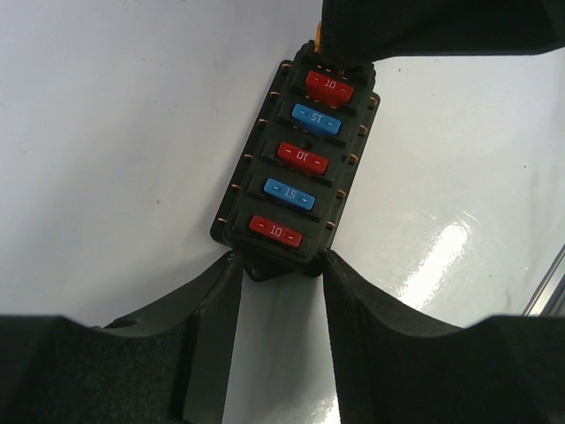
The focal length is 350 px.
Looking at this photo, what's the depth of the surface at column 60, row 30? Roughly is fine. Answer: I'd say 166 millimeters.
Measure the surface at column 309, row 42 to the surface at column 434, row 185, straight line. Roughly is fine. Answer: Roughly 91 millimeters in a straight line.
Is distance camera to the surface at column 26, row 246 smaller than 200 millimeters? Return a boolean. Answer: True
